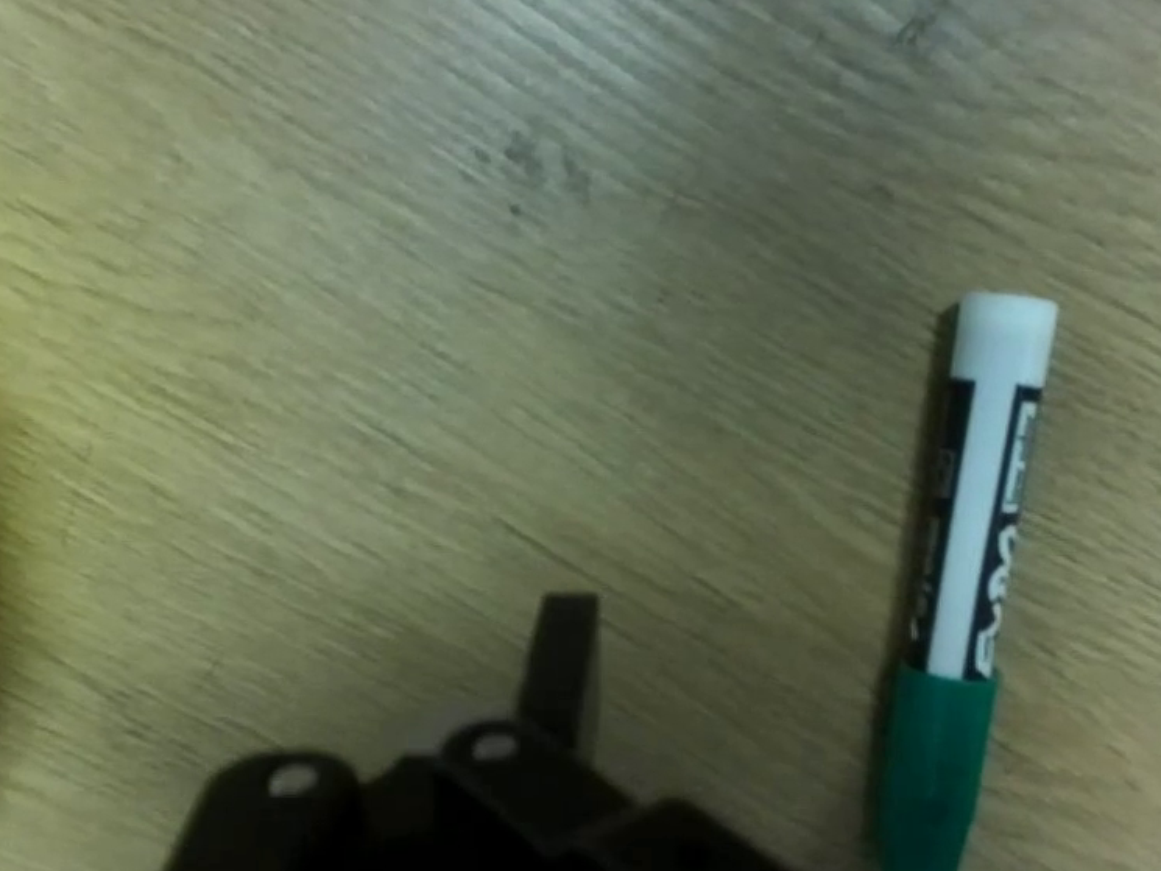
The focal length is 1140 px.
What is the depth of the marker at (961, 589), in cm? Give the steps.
True span ~ 1.8 cm
Opposite edges: (918, 582), (1005, 597)
Span in pixels = sqrt((1005 - 918)**2 + (597 - 582)**2) = 88 px
Depth = focal length * true span / span in pixels = 1140 * 1.8 / 88 = 23.3 cm
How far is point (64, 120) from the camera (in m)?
0.220
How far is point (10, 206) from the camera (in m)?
0.222
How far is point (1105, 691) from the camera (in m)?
0.258
